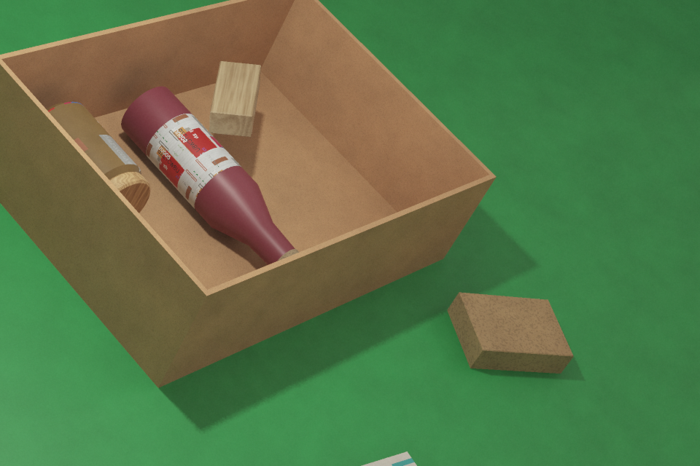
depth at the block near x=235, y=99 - 1.6 m
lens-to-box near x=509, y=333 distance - 1.6 m
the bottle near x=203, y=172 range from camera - 1.6 m
